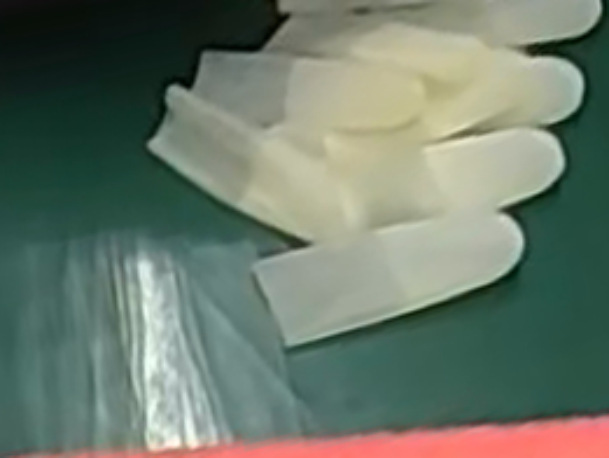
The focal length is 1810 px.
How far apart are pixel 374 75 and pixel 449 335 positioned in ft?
0.228

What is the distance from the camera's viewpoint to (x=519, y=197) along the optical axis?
417mm

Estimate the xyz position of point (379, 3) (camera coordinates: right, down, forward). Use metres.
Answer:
(0.019, -0.057, 0.454)

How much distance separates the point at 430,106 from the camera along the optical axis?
0.425 m

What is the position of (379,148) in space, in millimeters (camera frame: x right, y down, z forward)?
(17, -19, 422)

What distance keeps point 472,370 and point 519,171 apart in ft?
0.181

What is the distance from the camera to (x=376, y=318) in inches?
15.66

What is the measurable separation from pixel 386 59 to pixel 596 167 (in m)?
0.056

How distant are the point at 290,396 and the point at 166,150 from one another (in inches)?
2.84

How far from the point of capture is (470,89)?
428 mm

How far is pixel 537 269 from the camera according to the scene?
0.405 metres

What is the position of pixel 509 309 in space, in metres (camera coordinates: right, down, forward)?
(0.045, 0.018, 0.400)

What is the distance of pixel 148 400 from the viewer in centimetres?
38.5

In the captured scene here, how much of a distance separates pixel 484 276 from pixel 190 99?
8.2 cm

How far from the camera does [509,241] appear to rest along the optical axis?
15.89 inches

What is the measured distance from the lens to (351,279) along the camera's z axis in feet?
1.308

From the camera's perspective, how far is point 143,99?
0.430 meters

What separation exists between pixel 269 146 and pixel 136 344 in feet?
0.194
